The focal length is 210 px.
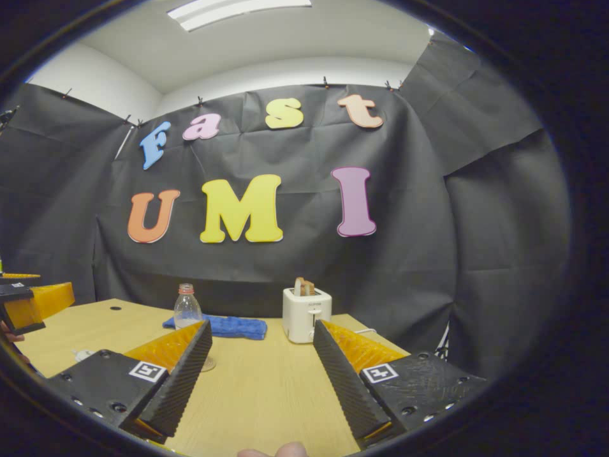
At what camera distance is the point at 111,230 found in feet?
2.480

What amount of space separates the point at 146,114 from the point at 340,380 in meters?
2.466

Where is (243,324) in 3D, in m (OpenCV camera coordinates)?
(-0.196, 0.376, 0.609)

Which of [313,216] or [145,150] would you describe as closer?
[313,216]

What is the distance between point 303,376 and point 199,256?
648 mm

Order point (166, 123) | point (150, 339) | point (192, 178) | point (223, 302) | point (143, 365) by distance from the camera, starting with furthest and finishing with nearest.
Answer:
point (166, 123) > point (192, 178) > point (223, 302) > point (150, 339) > point (143, 365)

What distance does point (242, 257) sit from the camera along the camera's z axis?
2.468 feet

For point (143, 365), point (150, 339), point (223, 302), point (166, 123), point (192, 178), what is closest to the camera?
point (143, 365)

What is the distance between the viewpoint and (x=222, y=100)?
3.347 ft

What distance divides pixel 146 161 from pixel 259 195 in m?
0.803

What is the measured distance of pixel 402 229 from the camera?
752 millimetres

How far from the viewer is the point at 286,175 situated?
0.834 m

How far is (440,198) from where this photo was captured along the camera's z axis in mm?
750

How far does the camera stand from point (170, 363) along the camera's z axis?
0.066 m

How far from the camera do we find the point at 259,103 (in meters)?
0.999

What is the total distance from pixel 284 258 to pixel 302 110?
89.1cm

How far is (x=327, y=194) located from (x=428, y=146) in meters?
0.623

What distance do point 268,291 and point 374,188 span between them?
2.030 ft

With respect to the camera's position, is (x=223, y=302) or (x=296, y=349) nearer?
(x=296, y=349)

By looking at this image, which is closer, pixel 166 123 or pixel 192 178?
pixel 192 178

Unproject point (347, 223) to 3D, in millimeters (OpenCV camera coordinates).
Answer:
(166, -23, 766)

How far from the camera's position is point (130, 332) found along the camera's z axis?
37.9 cm

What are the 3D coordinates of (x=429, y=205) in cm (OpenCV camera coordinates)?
(54.0, -10.9, 75.3)
